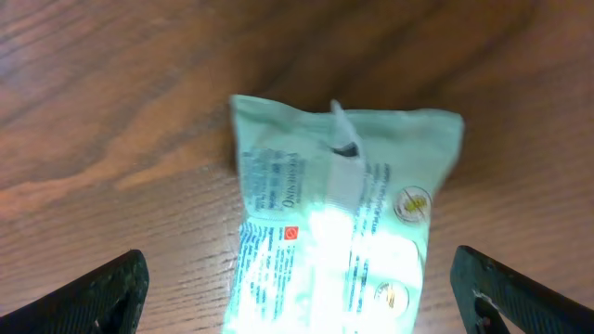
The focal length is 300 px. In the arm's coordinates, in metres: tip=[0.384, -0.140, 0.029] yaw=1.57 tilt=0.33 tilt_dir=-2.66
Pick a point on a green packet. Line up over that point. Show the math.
Green packet: pixel (345, 170)
Going straight down, the gripper lands at: (300, 254)
Gap right in the picture ≈ 0.016 m
Gap up in the picture ≈ 0.032 m
Picture right, in the arm's axes = (cos(yaw), sin(yaw)) = (cos(1.57), sin(1.57)) = (0.001, 1.000)
Picture up, in the arm's axes = (-sin(yaw), cos(yaw)) = (-1.000, 0.001)
Move = gap right * picture right + gap up * picture up = 0.016 * (0.001, 1.000) + 0.032 * (-1.000, 0.001) = (-0.032, 0.016) m
Goal = tip + move = (0.384, -0.140) + (-0.032, 0.016) = (0.352, -0.124) m
Length of the move = sqrt((-0.032)^2 + 0.016^2) = 0.036 m
Already lined up (within 0.02 m)? 0.036 >= 0.02, so no
